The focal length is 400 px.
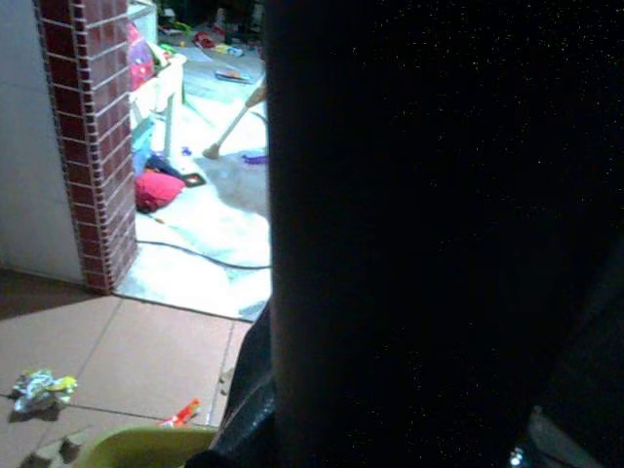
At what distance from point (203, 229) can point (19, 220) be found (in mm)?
449

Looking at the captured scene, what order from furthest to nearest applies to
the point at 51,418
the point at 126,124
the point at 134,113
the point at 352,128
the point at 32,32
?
the point at 134,113 → the point at 126,124 → the point at 51,418 → the point at 32,32 → the point at 352,128

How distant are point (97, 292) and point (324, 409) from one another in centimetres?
101.0

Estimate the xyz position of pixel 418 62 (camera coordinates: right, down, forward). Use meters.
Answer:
(0.014, -0.021, 0.050)

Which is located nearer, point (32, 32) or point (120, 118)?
point (32, 32)

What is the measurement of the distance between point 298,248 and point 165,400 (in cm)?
84.9

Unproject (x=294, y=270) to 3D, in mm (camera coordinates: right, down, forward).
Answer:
(-3, 7, 62)

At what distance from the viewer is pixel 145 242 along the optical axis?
3.547 ft

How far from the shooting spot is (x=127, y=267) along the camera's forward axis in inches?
38.93

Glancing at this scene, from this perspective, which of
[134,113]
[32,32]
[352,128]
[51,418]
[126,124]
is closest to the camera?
[352,128]

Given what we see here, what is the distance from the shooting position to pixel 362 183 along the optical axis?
5.4 centimetres

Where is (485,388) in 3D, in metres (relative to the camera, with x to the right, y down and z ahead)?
(0.028, 0.026, 0.064)

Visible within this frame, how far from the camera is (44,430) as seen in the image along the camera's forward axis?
696 mm

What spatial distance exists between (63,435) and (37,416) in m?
0.062

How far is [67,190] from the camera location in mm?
781

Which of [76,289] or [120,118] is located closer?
[120,118]

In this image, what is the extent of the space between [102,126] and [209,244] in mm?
474

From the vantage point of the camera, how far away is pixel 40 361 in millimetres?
788

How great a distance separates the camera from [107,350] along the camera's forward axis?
2.733 feet

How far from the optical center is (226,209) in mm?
1267

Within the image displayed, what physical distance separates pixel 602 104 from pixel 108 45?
2.623ft

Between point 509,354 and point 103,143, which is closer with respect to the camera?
point 509,354

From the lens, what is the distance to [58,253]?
88.3 cm
